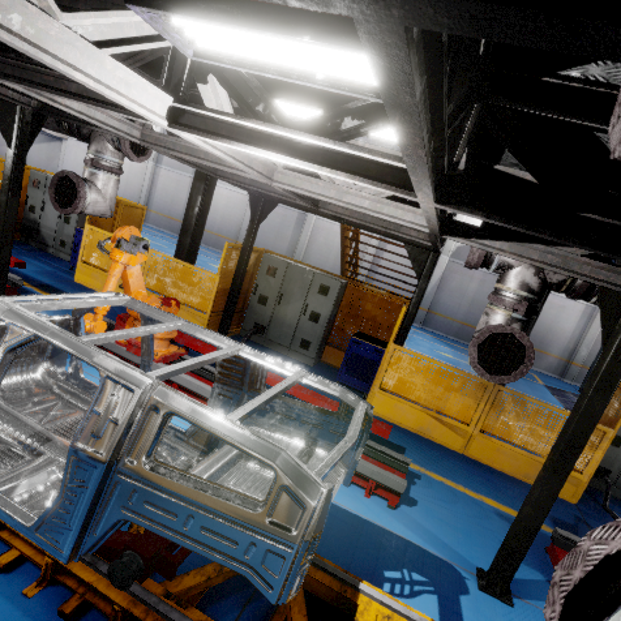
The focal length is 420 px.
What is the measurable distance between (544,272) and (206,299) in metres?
6.95

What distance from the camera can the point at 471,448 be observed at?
791 centimetres

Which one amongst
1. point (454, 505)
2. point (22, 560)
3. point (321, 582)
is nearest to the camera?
point (22, 560)

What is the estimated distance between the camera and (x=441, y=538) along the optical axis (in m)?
5.10

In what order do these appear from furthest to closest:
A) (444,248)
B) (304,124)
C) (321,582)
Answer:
(444,248), (321,582), (304,124)

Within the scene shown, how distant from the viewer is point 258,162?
4.61 m

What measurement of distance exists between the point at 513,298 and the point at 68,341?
4130mm

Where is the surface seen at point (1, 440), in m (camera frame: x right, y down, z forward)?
(-2.86, 1.21, 3.70)

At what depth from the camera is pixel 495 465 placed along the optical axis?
25.6 ft

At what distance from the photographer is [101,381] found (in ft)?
8.39

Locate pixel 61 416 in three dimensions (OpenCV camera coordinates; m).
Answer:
(-2.70, 1.16, 4.37)

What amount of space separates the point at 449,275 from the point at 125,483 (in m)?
22.8

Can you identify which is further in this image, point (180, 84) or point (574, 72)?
point (180, 84)

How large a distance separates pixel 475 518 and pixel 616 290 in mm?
3643

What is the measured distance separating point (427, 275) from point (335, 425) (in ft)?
17.1

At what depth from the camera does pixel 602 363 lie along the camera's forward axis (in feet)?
13.4

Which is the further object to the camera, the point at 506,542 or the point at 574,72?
the point at 506,542

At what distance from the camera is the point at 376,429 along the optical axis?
629cm

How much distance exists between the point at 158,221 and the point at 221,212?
4902 millimetres

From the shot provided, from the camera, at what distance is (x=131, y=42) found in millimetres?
2622

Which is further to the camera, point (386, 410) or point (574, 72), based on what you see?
point (386, 410)

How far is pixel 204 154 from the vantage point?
17.4 feet

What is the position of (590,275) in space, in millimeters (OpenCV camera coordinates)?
(2681, -315, 4142)
